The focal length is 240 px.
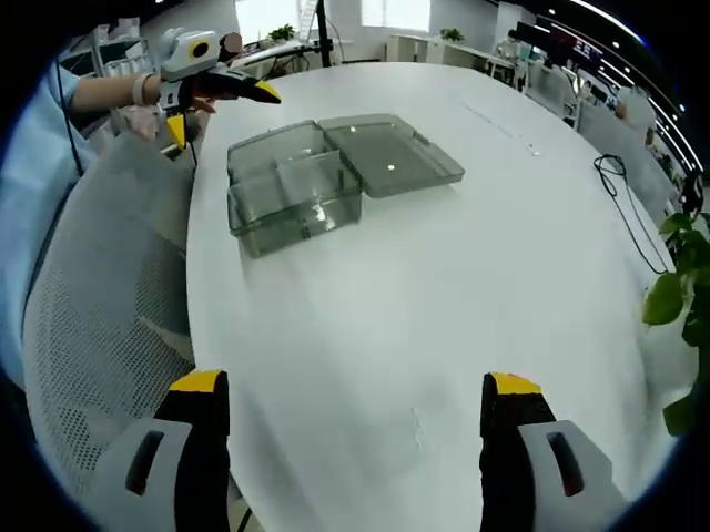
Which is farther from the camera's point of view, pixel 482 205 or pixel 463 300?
pixel 482 205

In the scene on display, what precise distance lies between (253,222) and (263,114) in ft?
1.258

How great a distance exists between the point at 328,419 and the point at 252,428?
6.0cm

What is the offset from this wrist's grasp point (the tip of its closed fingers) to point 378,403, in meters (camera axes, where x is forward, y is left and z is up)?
(0.019, -0.012, -0.031)

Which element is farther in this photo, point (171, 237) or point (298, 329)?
point (171, 237)

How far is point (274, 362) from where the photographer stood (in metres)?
0.160

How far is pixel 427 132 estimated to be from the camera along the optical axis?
316mm

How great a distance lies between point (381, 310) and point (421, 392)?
70 mm

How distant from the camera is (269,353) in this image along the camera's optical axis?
164mm

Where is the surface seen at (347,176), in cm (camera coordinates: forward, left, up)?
(21.1, 0.8, 9.0)

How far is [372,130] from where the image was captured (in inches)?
10.68

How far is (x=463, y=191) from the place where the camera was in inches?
9.61

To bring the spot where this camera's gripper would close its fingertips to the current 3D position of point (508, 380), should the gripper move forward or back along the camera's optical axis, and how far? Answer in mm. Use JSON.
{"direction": "back", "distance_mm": 53}

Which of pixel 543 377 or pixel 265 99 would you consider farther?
pixel 265 99

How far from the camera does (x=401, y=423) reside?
136mm

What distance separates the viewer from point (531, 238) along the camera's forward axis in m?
0.210

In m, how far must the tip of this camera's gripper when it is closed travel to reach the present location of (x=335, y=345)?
0.046

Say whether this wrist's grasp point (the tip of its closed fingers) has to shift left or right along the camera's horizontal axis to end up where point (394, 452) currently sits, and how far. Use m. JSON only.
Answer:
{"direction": "right", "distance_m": 0.023}

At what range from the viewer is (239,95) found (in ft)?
0.755

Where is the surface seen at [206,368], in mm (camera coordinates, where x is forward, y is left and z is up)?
(155, 124, -81)

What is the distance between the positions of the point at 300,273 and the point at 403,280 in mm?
87

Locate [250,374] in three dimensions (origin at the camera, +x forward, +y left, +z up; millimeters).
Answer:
(155, 81, -79)

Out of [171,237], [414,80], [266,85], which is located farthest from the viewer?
[414,80]

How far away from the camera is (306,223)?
0.191 m

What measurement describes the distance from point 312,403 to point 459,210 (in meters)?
0.230

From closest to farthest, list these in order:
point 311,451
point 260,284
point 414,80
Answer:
point 311,451 < point 260,284 < point 414,80

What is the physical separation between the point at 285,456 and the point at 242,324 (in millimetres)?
112
